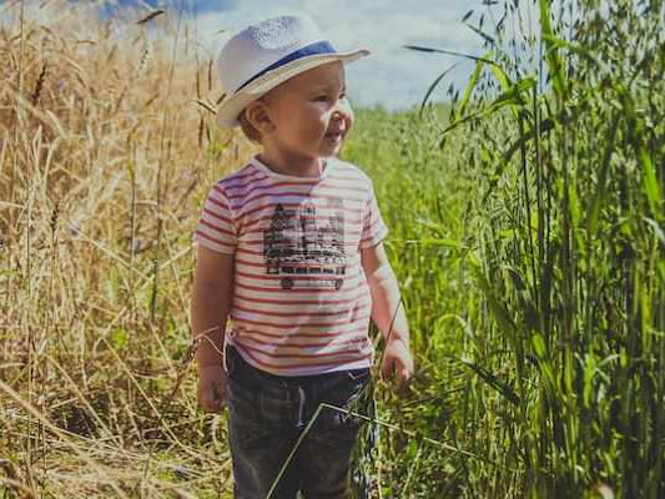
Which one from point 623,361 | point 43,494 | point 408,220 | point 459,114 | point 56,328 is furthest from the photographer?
point 408,220

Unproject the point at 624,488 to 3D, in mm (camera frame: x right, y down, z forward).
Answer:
(400, 327, 1152)

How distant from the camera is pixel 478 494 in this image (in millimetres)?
1663

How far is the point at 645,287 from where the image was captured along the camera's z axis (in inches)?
44.3

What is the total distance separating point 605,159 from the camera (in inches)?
41.1

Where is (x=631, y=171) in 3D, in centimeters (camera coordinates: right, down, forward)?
(39, -10, 110)

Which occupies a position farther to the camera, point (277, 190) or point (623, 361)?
point (277, 190)

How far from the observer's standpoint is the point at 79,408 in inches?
104

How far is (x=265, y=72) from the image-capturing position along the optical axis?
5.79 ft

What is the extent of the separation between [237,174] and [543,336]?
86cm

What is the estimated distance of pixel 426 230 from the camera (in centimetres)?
342

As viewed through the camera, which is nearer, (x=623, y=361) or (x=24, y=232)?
(x=623, y=361)

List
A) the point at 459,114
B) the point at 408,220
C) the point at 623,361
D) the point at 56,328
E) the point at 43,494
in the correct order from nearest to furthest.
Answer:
the point at 623,361, the point at 459,114, the point at 43,494, the point at 56,328, the point at 408,220

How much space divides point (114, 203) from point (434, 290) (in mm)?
1434

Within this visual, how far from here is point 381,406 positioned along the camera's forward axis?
2.53 m

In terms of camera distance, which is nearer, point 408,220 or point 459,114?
point 459,114

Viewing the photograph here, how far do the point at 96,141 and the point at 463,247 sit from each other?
252 centimetres

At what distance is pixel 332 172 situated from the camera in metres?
1.84

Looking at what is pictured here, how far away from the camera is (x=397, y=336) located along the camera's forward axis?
6.12ft

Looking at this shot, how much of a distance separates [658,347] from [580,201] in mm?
223

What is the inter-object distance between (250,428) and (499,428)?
1.71 ft

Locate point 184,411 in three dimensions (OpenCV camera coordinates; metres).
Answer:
(-0.48, 0.52, 2.69)

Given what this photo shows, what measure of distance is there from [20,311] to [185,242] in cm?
155
